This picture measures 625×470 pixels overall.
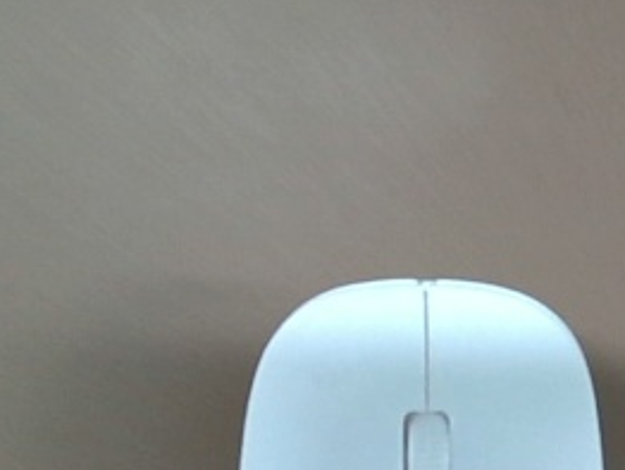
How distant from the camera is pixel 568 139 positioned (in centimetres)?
19.9

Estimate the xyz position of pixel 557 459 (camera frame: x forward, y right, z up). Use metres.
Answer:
(0.136, 0.037, -0.034)

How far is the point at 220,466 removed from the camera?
0.204 m

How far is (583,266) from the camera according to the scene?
0.198 metres

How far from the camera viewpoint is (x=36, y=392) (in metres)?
0.207

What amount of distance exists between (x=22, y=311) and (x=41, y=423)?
0.024 meters

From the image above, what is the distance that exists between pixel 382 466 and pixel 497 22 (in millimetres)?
105

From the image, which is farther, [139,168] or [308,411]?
[139,168]

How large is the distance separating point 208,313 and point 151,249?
0.018 meters

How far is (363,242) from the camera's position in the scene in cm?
20.2

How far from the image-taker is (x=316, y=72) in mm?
202

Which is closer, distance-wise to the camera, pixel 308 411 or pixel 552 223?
pixel 308 411

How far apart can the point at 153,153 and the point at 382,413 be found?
3.51 inches

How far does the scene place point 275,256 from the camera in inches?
8.01

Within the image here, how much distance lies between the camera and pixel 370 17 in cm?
20.2

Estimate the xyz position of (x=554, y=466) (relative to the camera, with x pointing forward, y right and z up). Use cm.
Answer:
(13.6, 3.7, -3.5)

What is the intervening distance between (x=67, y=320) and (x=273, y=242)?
0.046 m

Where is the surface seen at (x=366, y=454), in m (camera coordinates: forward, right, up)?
(0.139, 0.008, -0.033)

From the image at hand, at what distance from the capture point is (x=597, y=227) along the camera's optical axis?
0.650 ft

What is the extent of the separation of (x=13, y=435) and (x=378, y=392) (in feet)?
0.330
